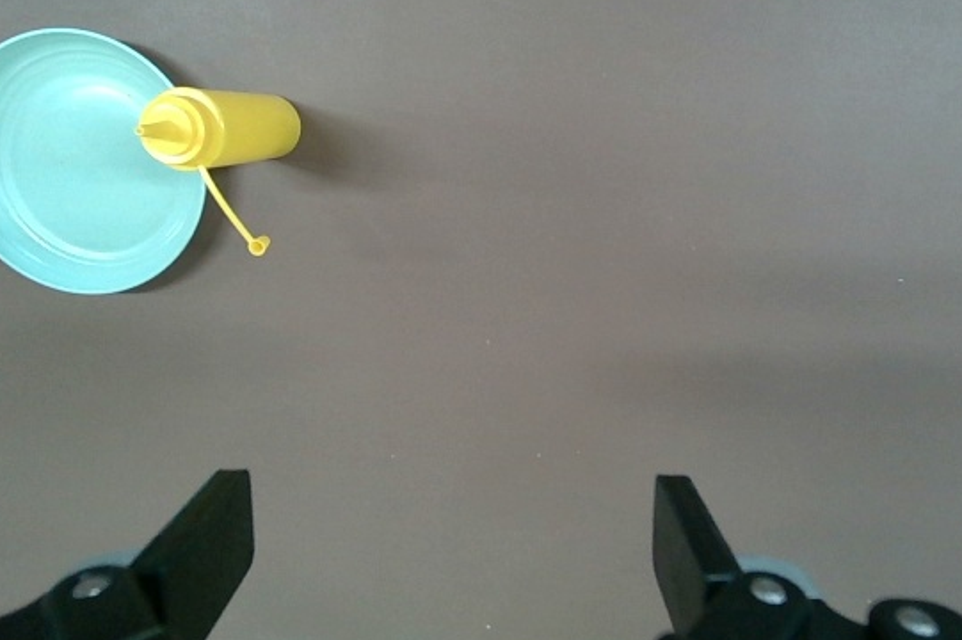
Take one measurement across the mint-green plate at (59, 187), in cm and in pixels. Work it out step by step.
Real span ≈ 19.9 cm
Edges: (27, 32), (112, 292)
Apparent span = sqrt((112 - 27)^2 + (292 - 32)^2) = 274 px
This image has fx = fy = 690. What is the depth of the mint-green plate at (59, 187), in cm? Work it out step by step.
Depth = focal length * real span / apparent span = 690 * 19.9 / 274 = 50.1 cm
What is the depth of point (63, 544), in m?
0.600
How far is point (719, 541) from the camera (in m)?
0.119
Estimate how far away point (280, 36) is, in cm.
51.0
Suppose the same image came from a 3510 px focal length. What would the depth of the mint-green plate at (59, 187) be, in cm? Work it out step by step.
Depth = focal length * real span / apparent span = 3510 * 19.9 / 274 = 254.9 cm
